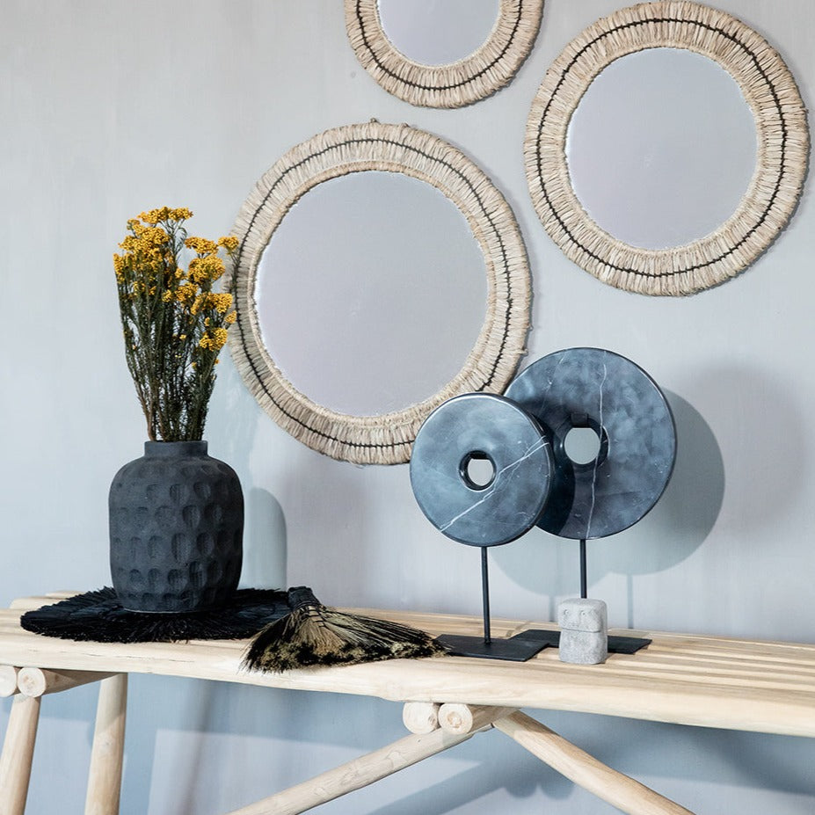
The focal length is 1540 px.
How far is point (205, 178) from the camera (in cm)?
291.0
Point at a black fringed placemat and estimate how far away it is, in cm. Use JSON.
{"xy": [155, 626], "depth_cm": 244.7}
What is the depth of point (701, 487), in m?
2.571
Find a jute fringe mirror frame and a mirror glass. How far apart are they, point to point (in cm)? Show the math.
Jute fringe mirror frame: at (486, 232), depth ≈ 268.2 cm
Mirror glass: at (371, 292), depth ≈ 276.9 cm
Difference across the image ≈ 22.6 cm
Depth difference = 276.9 - 268.2 = 8.7 cm
Distance = sqrt(difference across the image^2 + depth difference^2) = sqrt(22.6^2 + 8.7^2) = 24.2 cm
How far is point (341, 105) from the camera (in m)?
2.810
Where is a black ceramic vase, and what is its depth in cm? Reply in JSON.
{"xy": [176, 529], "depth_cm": 249.9}
